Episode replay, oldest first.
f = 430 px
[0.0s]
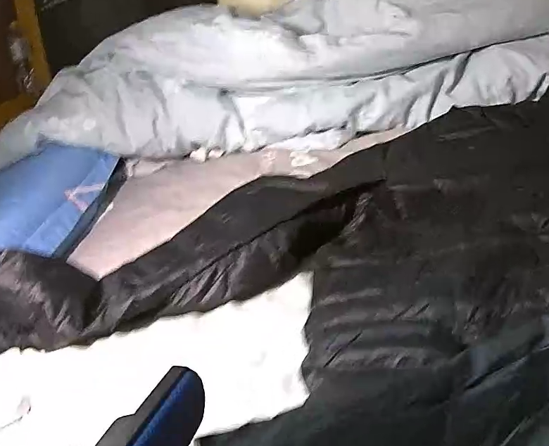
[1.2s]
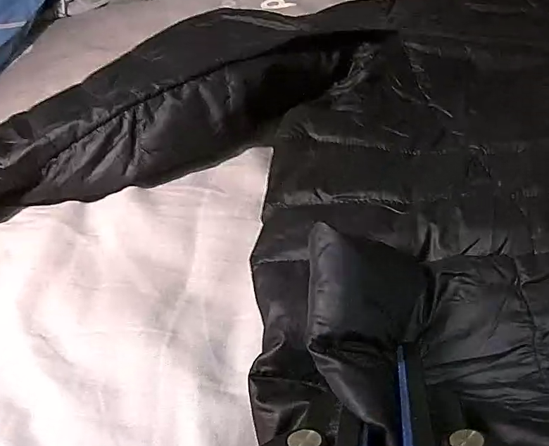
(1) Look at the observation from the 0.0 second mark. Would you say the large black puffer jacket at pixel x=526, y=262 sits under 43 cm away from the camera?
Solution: Yes
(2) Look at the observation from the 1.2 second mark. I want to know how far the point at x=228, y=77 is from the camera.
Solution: Approximately 21.7 cm
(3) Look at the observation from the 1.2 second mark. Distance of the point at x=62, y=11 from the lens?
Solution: Approximately 57.3 cm
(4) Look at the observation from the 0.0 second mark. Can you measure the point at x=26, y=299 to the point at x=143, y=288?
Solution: Approximately 12.3 cm
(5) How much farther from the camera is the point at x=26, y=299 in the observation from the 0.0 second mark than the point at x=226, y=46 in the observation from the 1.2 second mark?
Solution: 11.7 cm
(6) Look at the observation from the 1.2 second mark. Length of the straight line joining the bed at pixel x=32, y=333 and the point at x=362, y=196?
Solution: Approximately 14.9 cm
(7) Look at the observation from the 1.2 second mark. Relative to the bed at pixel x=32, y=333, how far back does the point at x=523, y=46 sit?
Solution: Approximately 13.3 cm
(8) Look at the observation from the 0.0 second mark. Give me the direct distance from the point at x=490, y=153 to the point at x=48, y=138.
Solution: Approximately 73.4 cm
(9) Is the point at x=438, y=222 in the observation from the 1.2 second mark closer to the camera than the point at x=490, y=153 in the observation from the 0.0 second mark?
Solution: Yes
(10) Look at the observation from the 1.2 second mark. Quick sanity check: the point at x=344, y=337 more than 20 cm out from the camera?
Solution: No
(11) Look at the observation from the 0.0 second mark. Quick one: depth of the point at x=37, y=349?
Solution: Approximately 37.2 cm
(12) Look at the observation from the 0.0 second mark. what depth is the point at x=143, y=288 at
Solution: Approximately 38.5 cm
